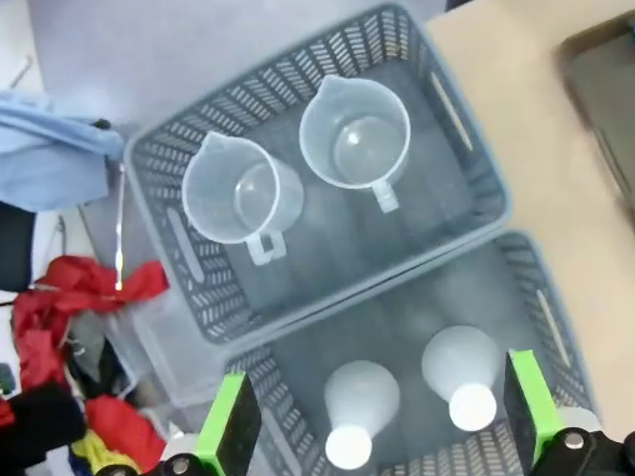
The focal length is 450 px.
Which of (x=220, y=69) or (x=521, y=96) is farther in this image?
(x=220, y=69)

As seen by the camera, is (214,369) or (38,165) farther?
(214,369)

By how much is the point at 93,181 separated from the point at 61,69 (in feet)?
2.343

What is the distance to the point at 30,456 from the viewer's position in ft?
3.347

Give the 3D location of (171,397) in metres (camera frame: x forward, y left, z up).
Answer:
(1.518, 0.530, -0.574)

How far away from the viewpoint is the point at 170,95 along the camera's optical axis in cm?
154.3

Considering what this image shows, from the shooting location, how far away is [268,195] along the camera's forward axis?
0.513 meters

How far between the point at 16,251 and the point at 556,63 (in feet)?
4.793

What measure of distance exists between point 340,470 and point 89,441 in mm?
1233

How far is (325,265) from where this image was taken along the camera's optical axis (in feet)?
1.638

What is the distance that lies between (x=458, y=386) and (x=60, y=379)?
1.452 metres

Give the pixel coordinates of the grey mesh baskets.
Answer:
(478, 203)

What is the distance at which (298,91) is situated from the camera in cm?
47.0

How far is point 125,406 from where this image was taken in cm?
138.8

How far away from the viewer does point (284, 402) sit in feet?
1.572

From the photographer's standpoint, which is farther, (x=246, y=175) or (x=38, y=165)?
(x=38, y=165)

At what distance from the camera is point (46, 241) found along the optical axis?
1639 mm

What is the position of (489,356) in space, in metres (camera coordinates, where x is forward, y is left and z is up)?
(0.409, -0.166, -0.115)
